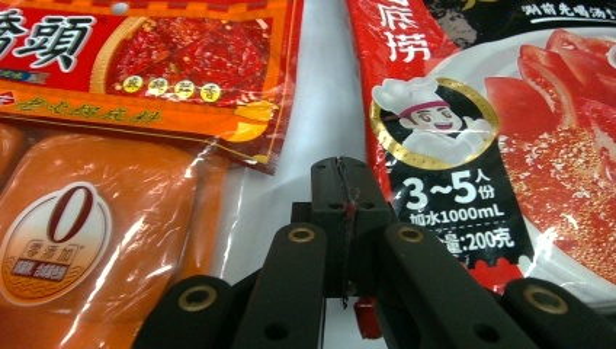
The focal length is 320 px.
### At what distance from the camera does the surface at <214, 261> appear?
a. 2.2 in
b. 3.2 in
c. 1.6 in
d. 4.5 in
d.

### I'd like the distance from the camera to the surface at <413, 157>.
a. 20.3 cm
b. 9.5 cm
b.

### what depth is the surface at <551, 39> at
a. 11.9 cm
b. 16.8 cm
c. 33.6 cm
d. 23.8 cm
a.

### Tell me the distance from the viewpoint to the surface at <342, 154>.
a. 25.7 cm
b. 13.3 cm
b.

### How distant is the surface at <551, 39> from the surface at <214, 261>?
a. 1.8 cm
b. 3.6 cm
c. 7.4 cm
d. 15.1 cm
d.

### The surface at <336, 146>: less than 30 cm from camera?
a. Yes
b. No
a.

